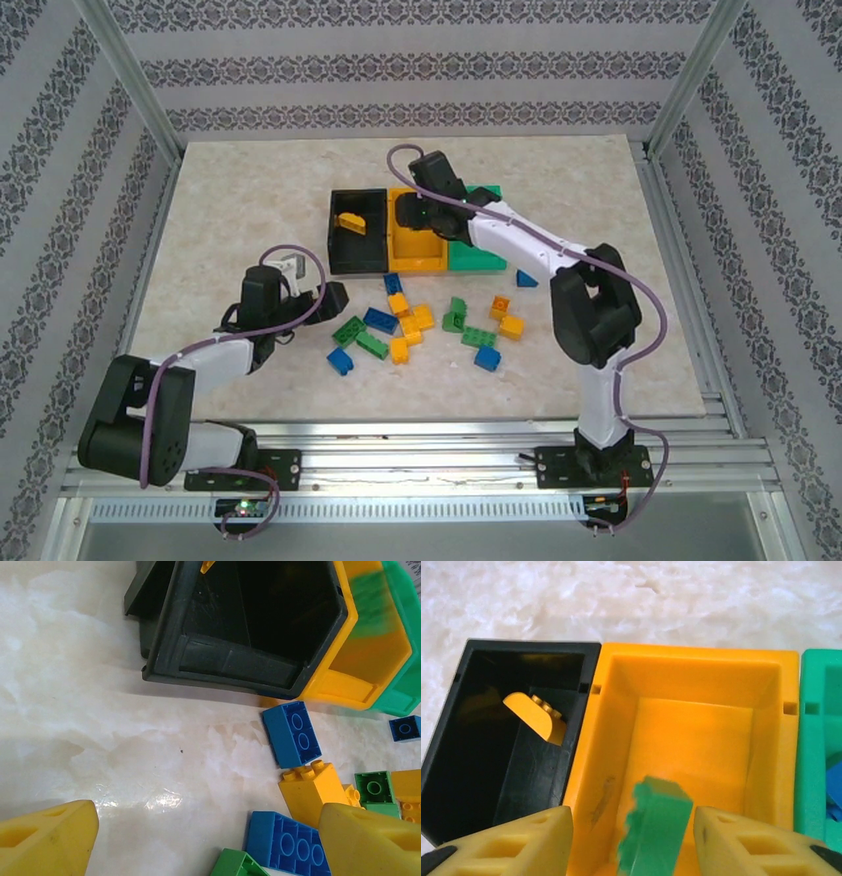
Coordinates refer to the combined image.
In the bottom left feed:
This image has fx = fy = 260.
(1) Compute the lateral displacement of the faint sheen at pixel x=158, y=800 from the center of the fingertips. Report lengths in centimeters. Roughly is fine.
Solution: 3 centimetres left
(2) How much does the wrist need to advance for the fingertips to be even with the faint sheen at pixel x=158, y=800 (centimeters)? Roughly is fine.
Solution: 4 centimetres
